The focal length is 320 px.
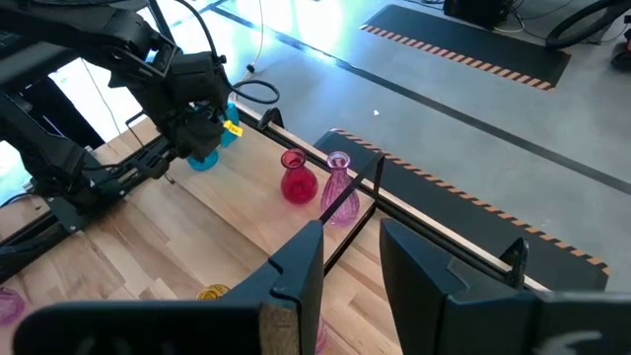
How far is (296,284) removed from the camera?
6.3cm

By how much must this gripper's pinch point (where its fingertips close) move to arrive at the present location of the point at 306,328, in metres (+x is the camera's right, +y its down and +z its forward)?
(-0.014, 0.014, -0.041)

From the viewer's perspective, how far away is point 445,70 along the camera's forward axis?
226.0cm

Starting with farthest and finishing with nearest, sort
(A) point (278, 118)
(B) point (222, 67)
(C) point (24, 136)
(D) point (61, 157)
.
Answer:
1. (A) point (278, 118)
2. (D) point (61, 157)
3. (C) point (24, 136)
4. (B) point (222, 67)

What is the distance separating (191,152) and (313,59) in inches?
83.10

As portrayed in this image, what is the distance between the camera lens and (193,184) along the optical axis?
64.4 cm

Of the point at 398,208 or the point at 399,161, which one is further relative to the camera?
the point at 399,161

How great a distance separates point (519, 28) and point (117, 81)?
2.93 meters

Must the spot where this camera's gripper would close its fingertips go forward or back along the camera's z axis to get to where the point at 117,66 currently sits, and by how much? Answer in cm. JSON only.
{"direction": "forward", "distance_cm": 28.6}

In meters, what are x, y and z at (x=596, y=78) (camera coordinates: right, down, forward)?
(1.814, -0.656, 2.103)

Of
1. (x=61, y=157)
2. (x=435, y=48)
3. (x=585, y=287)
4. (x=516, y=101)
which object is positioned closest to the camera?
(x=61, y=157)

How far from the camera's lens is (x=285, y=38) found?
2.64m

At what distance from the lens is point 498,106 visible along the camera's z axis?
2.01 m

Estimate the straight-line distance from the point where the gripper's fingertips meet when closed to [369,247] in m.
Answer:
0.50

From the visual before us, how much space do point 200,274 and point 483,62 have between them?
7.854 feet

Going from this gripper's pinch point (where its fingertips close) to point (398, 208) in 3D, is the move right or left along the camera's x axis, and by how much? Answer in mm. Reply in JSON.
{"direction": "right", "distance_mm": 136}

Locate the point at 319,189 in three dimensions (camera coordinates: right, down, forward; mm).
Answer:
(-6, 24, 617)

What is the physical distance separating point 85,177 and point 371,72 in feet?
6.59

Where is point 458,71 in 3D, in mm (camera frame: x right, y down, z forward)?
(955, -744, 2241)

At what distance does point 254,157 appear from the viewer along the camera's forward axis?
0.68m

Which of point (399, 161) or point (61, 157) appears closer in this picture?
point (61, 157)

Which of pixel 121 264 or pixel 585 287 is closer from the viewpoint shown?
pixel 121 264

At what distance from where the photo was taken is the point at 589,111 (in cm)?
192.5

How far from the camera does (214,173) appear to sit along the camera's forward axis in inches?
25.87

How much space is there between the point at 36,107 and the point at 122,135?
28.6cm

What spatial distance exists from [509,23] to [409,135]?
150.8 cm

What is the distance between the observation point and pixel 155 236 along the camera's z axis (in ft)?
2.06
